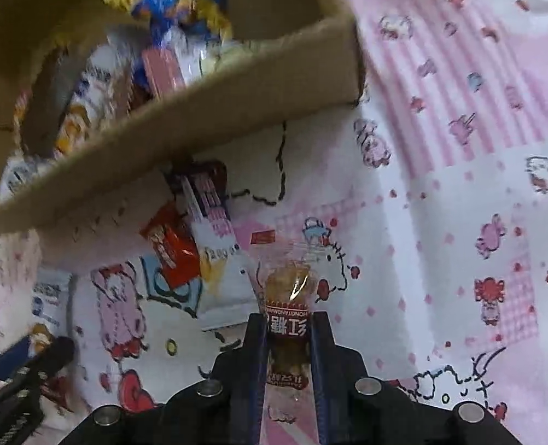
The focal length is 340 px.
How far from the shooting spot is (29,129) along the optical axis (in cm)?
20.8

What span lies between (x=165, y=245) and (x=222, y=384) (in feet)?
0.357

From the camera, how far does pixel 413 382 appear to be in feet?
0.403

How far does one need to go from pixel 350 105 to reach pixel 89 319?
0.213m

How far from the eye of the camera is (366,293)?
0.140 metres

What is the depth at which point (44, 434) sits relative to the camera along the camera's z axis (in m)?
0.199

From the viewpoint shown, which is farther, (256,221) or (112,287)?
(112,287)

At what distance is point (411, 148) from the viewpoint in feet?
0.469

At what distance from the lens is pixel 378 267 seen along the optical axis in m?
0.141

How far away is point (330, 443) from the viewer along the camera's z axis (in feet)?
0.197

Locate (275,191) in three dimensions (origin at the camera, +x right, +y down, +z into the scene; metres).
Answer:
(0.001, -0.016, 0.169)

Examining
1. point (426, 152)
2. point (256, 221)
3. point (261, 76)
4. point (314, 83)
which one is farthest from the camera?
point (256, 221)

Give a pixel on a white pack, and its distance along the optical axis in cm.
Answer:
[220, 279], 15.6 cm

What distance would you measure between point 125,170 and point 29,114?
144mm

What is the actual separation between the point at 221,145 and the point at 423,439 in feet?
0.557

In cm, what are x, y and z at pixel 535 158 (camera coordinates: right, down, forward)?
(11.5, -3.0, 11.5)

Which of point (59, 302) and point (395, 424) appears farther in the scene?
point (59, 302)

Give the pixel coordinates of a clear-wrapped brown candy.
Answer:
[288,311]

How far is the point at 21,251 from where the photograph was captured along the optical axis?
0.792 ft
